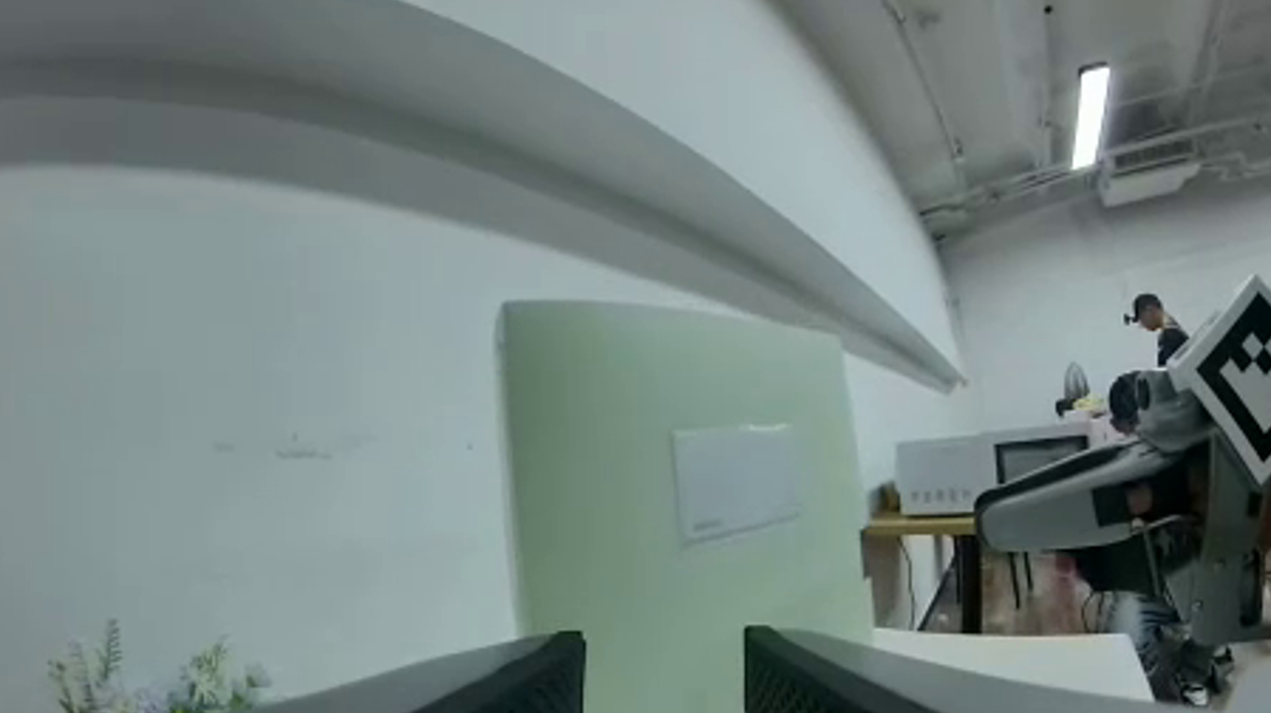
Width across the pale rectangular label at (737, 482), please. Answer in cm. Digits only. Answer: 5.7
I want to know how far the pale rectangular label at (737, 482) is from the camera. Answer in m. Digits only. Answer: 0.226
